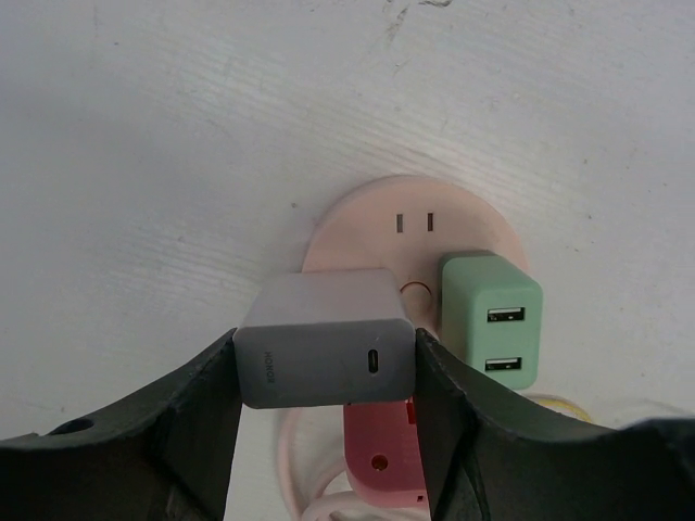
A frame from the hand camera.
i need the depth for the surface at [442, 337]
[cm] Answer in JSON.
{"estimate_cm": 16.7}
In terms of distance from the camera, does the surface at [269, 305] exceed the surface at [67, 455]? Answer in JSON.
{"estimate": true}
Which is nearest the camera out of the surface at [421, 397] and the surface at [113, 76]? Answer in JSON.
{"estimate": "surface at [421, 397]"}
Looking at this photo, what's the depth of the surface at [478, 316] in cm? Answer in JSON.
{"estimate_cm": 13.6}
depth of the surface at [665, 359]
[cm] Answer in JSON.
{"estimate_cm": 23.6}
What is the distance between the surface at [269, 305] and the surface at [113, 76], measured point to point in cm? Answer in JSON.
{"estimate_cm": 12.7}
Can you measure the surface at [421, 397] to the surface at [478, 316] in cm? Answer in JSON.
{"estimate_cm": 3.3}
